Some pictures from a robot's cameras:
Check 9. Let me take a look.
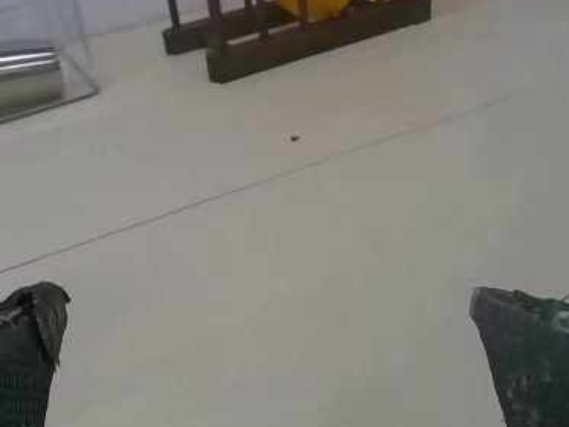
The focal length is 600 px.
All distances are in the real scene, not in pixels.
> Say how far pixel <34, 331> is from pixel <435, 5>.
21.3 inches
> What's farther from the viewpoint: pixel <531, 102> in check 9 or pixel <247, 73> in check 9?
pixel <247, 73> in check 9
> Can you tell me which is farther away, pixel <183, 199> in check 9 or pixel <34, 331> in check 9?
pixel <183, 199> in check 9
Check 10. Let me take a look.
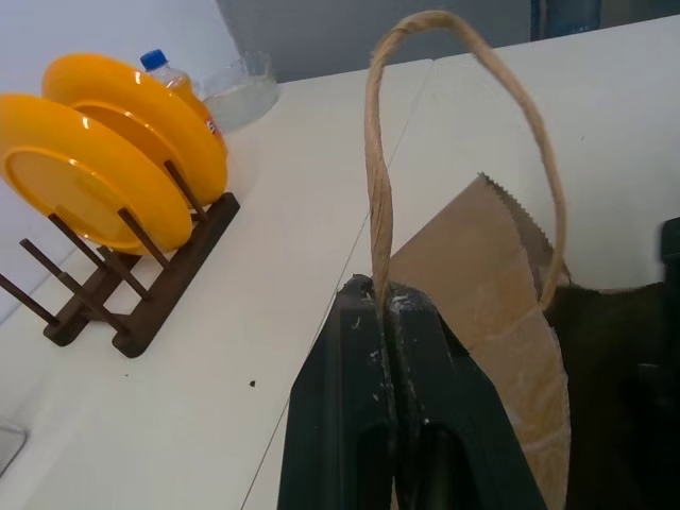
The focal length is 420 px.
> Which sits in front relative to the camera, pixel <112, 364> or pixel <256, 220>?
pixel <112, 364>
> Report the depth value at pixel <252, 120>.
25.3 inches
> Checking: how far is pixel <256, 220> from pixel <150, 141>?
5.3 inches
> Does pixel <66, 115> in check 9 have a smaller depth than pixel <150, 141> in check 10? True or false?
false
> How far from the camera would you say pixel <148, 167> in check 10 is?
12.9 inches
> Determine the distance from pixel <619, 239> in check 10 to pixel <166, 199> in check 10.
13.7 inches
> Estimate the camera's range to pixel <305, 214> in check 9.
11.3 inches
